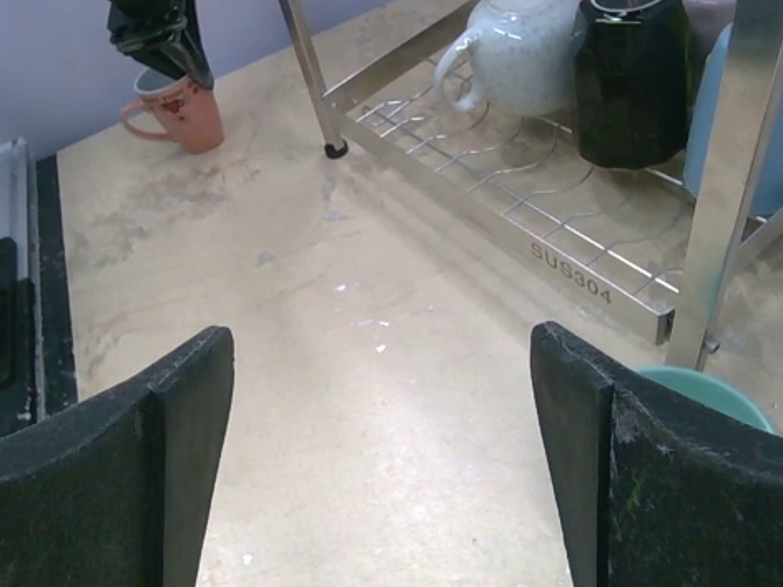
how far left or right do the fingers have to go to be in line with the white cup at (x=516, y=40)
Measure in mm. A rough figure will do. Don't use digits.
Answer:
Right: ninety-nine millimetres.
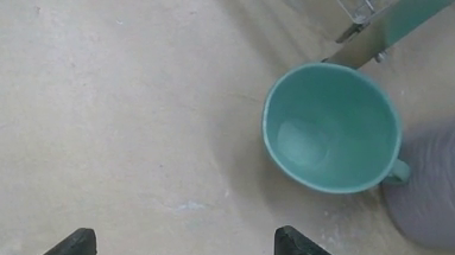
how far left or right do the fingers have to go to be in line with the teal cup at (x=332, y=129)
Measure in mm. A rough figure will do. Don't use digits.
Answer:
Right: one hundred ten millimetres.
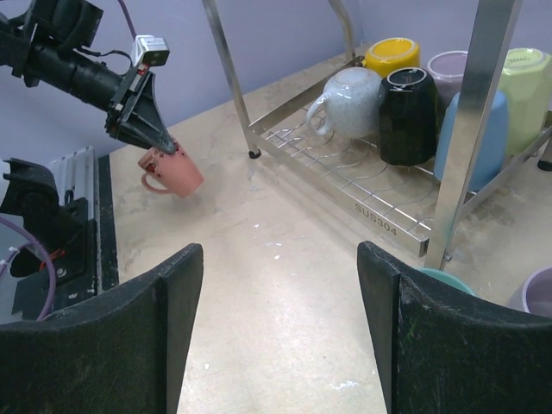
how far left or right do the fingers have to go to be in line with the pink cup at (x=175, y=172)
Measure in mm. A rough figure will do. Don't use digits.
Answer:
Left: one hundred fifty-nine millimetres.
